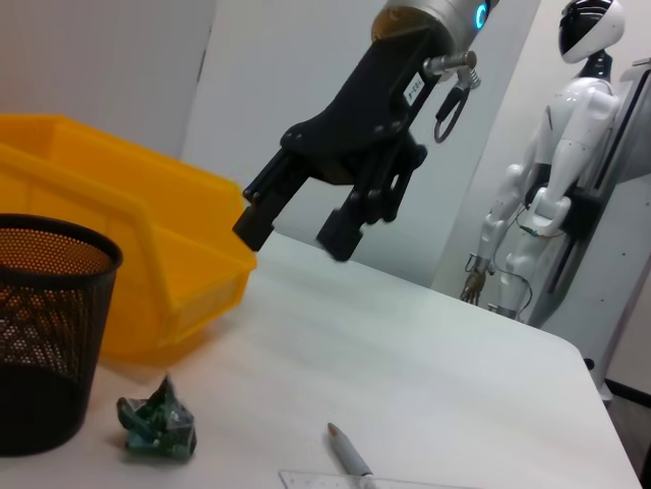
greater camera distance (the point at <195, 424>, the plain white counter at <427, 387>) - the plain white counter at <427, 387>
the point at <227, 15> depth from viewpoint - 850 millimetres
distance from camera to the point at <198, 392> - 430 millimetres
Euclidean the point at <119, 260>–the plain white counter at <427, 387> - 313 millimetres
